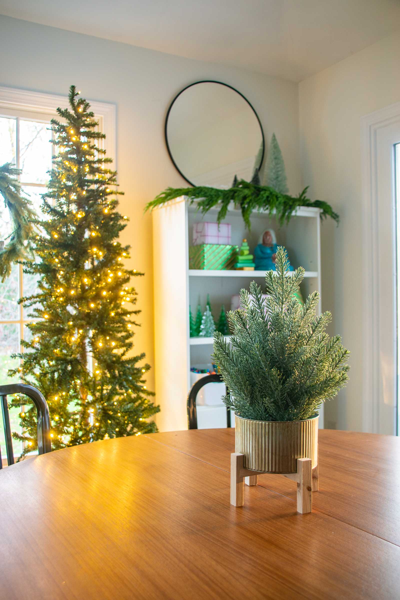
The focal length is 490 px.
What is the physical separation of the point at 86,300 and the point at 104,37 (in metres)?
1.60

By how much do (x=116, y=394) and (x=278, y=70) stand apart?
7.96ft

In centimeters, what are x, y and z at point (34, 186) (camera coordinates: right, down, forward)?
(-91, -63, 269)

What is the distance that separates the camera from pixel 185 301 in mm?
2523

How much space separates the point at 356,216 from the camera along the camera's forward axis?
3.03 meters

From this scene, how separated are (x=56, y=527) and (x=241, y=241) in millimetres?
2585

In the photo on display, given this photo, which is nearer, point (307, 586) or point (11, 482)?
point (307, 586)

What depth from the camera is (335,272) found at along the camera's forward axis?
318 cm

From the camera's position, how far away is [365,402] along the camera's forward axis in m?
2.95

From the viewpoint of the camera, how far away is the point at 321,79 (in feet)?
10.7

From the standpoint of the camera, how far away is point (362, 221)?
2.97 m

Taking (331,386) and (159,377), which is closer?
(331,386)

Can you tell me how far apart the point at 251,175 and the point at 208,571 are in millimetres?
2885

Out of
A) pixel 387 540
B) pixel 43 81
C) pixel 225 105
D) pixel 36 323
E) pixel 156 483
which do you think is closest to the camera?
pixel 387 540

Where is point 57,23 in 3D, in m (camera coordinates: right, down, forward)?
(-0.75, -1.46, 2.58)

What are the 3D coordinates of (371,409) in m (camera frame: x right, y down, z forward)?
(1.03, 0.66, 2.92)

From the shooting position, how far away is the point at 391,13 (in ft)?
8.42

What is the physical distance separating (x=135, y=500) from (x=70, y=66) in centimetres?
250

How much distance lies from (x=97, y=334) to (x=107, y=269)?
299mm

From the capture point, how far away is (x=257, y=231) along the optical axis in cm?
328

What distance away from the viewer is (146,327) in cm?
286

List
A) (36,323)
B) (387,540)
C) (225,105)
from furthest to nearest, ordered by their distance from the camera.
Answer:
(225,105) → (36,323) → (387,540)

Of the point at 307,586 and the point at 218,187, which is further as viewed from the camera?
the point at 218,187
